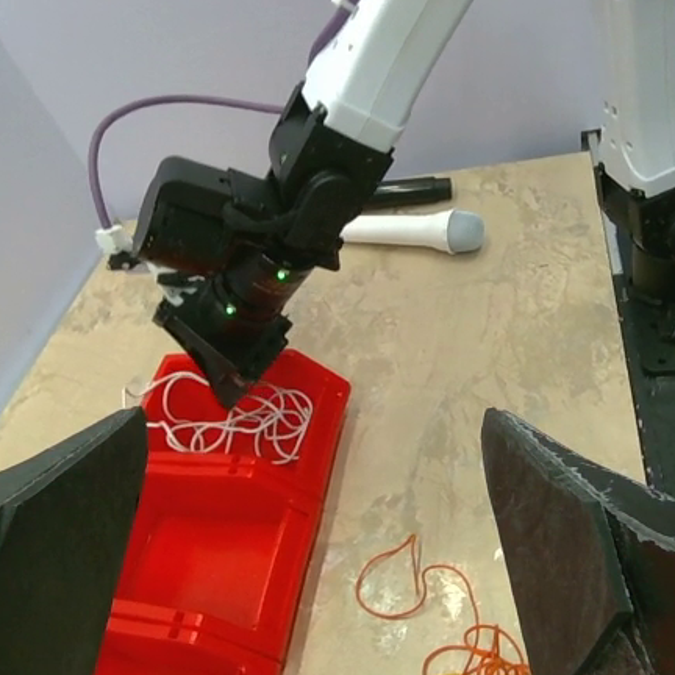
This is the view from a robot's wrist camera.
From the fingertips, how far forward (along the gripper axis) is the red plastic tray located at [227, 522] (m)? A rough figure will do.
Approx. 0.15 metres.
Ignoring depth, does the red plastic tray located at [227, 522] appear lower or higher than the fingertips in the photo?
In the photo, the red plastic tray located at [227, 522] appears lower than the fingertips.
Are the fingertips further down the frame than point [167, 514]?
No.
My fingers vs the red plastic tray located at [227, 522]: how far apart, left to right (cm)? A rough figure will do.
Should be 10 centimetres left.
